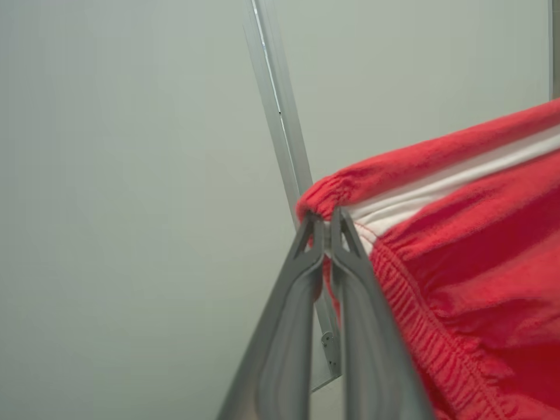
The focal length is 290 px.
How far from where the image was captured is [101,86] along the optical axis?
0.379 metres

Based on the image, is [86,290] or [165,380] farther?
[165,380]

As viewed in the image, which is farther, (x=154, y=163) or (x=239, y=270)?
(x=239, y=270)

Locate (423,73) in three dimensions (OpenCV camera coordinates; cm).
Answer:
(30.5, -29.2, 56.4)

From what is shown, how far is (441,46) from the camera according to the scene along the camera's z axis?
0.559 meters

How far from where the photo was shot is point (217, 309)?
55.9 cm

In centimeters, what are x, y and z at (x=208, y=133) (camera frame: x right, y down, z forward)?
(-10.8, -11.7, 44.8)

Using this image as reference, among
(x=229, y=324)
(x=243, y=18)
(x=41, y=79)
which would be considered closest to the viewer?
(x=41, y=79)

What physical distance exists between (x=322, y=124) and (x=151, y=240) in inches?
14.00

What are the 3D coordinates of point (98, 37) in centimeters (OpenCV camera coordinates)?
(-22.4, -21.5, 36.5)

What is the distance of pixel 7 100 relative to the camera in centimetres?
34.6

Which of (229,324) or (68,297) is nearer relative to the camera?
(68,297)

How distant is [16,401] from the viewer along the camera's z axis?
0.496 m

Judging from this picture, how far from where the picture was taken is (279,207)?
0.535 meters

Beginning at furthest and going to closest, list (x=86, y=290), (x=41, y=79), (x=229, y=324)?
1. (x=229, y=324)
2. (x=86, y=290)
3. (x=41, y=79)

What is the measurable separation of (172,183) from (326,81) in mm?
319

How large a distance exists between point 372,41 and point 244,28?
250mm

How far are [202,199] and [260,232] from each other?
4.81 inches

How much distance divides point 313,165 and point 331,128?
81 millimetres

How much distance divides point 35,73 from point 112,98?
0.266 feet

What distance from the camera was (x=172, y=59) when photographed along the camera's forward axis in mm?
403

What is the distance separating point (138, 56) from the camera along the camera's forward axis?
387 mm

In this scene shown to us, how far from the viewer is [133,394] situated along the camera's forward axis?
56.2cm
